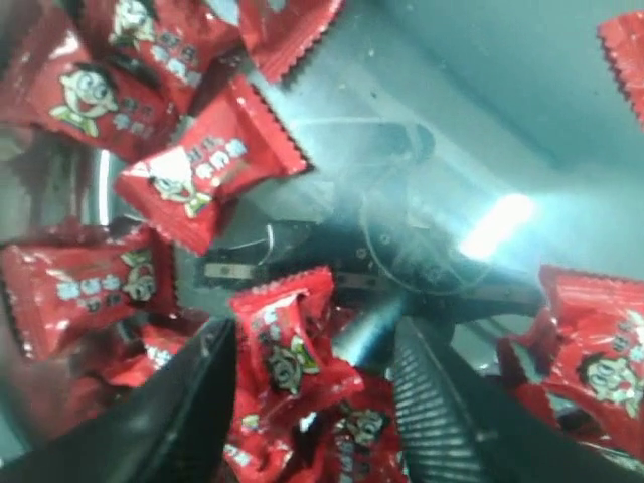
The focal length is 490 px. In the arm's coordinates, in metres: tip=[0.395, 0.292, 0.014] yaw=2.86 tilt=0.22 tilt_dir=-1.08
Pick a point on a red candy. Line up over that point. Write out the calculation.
Red candy: at (235, 146)
Where the gripper would land: (320, 345)
Offset right in the picture ≈ -0.024 m
Offset up in the picture ≈ 0.048 m
Picture right, in the arm's axes = (cos(yaw), sin(yaw)) = (cos(2.86), sin(2.86)) = (-0.961, 0.278)
Picture up, in the arm's axes = (-sin(yaw), cos(yaw)) = (-0.278, -0.961)
Move = offset right * picture right + offset up * picture up = -0.024 * (-0.961, 0.278) + 0.048 * (-0.278, -0.961) = (0.010, -0.053) m
Goal = tip + move = (0.395, 0.292) + (0.010, -0.053) = (0.405, 0.239) m
Length of the move = sqrt(0.010^2 + (-0.053)^2) = 0.054 m
Lined up to begin with (within 0.02 m)? 0.054 >= 0.02, so no
